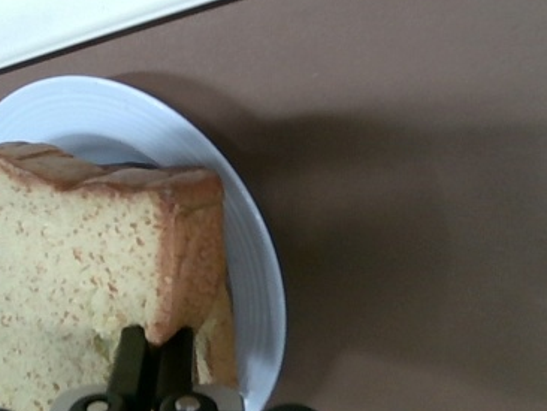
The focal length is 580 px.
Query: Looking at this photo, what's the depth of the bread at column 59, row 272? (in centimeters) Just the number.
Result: 16.0
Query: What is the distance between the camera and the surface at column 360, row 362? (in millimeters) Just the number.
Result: 302
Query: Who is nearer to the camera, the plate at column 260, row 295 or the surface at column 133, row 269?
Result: surface at column 133, row 269
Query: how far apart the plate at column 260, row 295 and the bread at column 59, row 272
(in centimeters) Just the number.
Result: 12.7
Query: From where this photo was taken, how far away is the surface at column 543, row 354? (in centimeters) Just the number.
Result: 26.8
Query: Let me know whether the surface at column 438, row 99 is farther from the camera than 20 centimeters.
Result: Yes.
